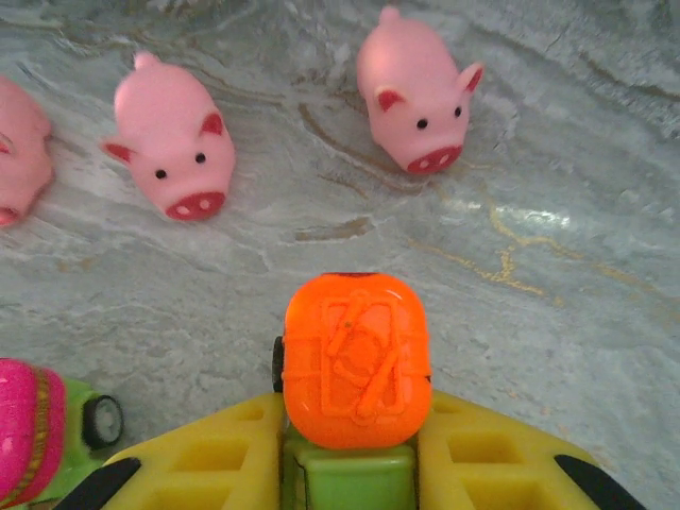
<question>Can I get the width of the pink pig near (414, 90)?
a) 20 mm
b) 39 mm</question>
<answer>b</answer>
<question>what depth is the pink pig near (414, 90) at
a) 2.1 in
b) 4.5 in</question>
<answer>b</answer>
